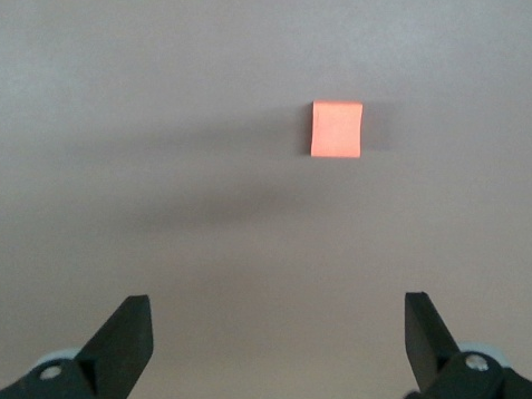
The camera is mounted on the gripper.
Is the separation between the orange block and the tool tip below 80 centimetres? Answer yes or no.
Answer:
Yes.
